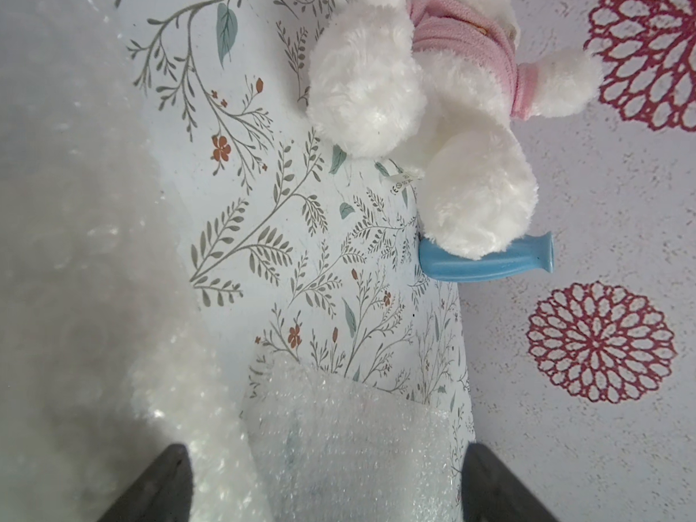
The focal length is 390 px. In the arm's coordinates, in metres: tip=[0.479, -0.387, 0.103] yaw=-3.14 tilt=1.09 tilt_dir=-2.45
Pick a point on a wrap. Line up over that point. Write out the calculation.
Wrap: at (343, 470)
Going straight down, the gripper lands at: (132, 407)
Error right in the picture ≈ 0.151 m
Error up in the picture ≈ -0.070 m
Picture right, in the arm's axes = (cos(yaw), sin(yaw)) = (cos(-3.14), sin(-3.14)) = (-1.000, -0.002)
Picture up, in the arm's axes = (-sin(yaw), cos(yaw)) = (0.002, -1.000)
Move = error right × picture right + error up × picture up = 0.151 × (-1.000, -0.002) + (-0.070) × (0.002, -1.000) = (-0.151, 0.070) m
New position = tip + move = (0.479, -0.387) + (-0.151, 0.070) = (0.328, -0.317) m
Distance to move = √((-0.151)² + 0.070²) = 0.166 m
Lined up to begin with (within 0.02 m)? 0.166 ≥ 0.02, so no
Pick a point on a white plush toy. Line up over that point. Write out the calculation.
White plush toy: at (416, 81)
Going straight down, the gripper lands at: (132, 407)
Error right in the picture ≈ 0.123 m
Error up in the picture ≈ 0.157 m
Picture right, in the arm's axes = (cos(yaw), sin(yaw)) = (cos(-3.14), sin(-3.14)) = (-1.000, -0.002)
Picture up, in the arm's axes = (-sin(yaw), cos(yaw)) = (0.002, -1.000)
Move = error right × picture right + error up × picture up = 0.123 × (-1.000, -0.002) + 0.157 × (0.002, -1.000) = (-0.123, -0.157) m
New position = tip + move = (0.479, -0.387) + (-0.123, -0.157) = (0.356, -0.544) m
Distance to move = √((-0.123)² + (-0.157)²) = 0.199 m
Lined up to begin with (within 0.02 m)? 0.199 ≥ 0.02, so no
